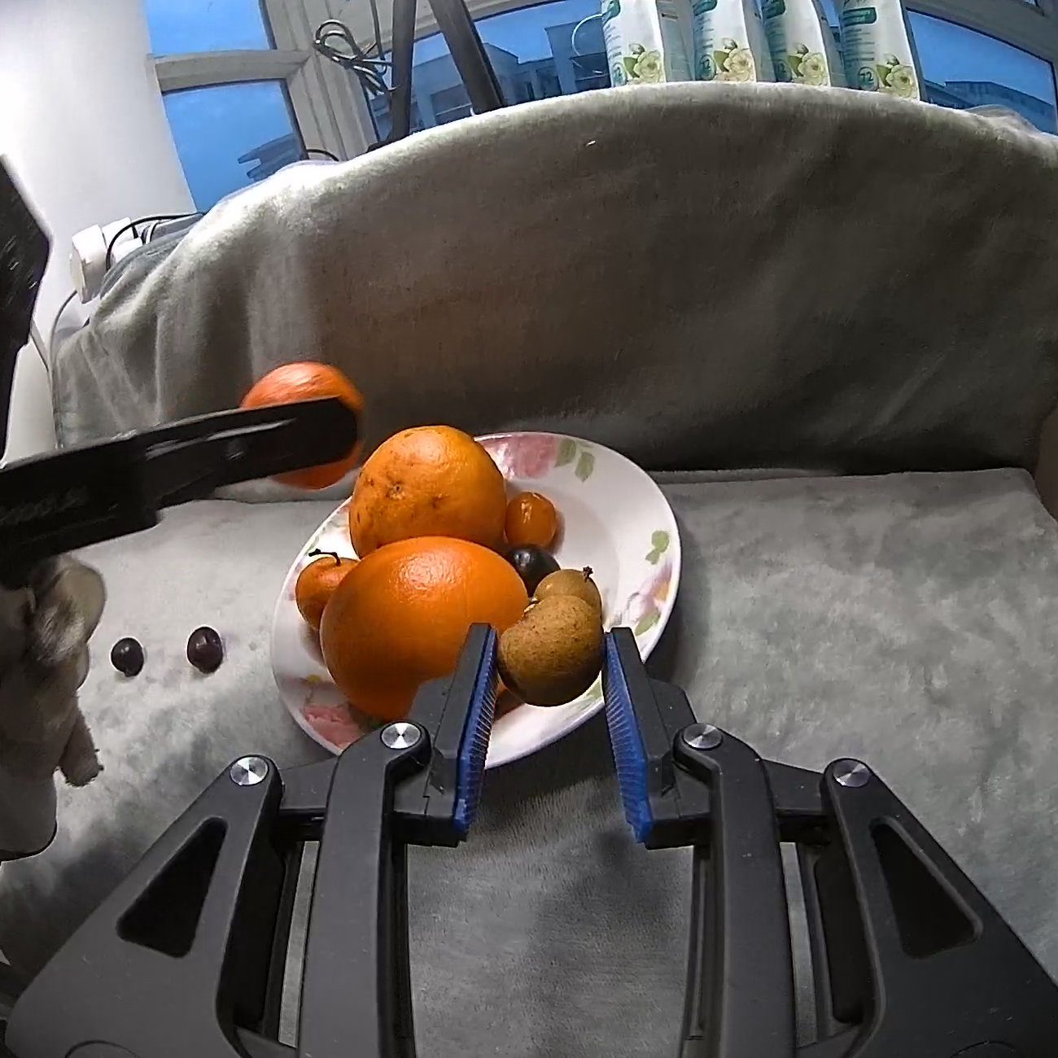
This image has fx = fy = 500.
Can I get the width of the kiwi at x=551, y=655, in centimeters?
around 2.7 centimeters
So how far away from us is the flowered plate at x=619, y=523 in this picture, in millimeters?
around 211 millimeters
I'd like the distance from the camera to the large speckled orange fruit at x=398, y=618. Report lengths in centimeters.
around 14.3 centimeters
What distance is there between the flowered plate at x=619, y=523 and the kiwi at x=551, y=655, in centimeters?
around 11.1 centimeters
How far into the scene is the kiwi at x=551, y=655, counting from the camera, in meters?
around 0.108 meters
